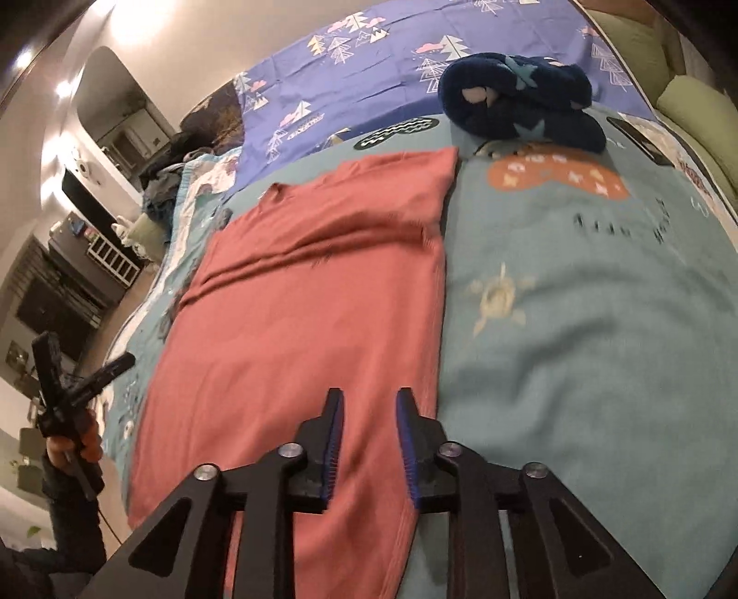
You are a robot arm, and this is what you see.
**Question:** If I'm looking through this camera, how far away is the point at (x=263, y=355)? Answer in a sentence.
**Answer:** Measured from the camera, the point at (x=263, y=355) is 20.5 cm away.

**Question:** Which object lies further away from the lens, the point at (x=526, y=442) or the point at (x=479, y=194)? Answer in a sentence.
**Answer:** Between the point at (x=526, y=442) and the point at (x=479, y=194), the object deeper in the scene is the point at (x=479, y=194).

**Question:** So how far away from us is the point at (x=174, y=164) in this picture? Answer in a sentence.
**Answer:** The camera sees the point at (x=174, y=164) at a depth of 96.0 cm.

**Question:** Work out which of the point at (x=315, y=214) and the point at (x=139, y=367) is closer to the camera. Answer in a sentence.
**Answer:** Depth-wise, of the point at (x=315, y=214) and the point at (x=139, y=367), the nearer is the point at (x=315, y=214).

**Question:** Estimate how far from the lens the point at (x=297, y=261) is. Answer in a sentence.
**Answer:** The camera is separated from the point at (x=297, y=261) by 25.8 cm.

